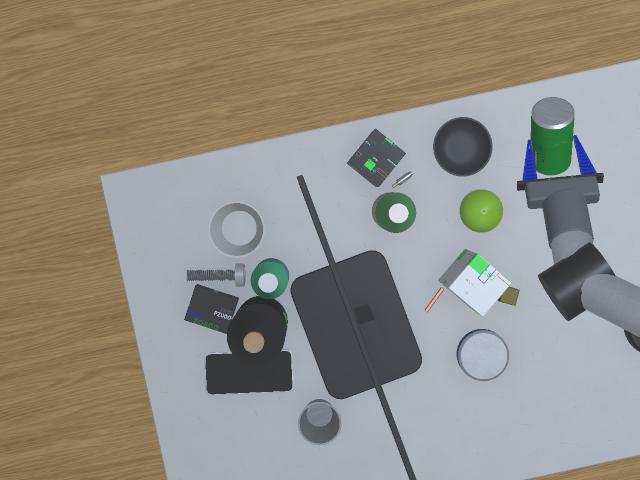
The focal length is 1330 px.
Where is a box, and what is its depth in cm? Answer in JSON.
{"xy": [211, 308], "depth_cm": 220.2}
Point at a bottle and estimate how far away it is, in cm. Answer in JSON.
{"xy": [258, 331], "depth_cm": 195.2}
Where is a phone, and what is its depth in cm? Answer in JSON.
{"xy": [246, 377], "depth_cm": 223.8}
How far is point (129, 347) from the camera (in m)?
2.98
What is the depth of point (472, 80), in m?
2.96
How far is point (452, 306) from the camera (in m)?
2.24
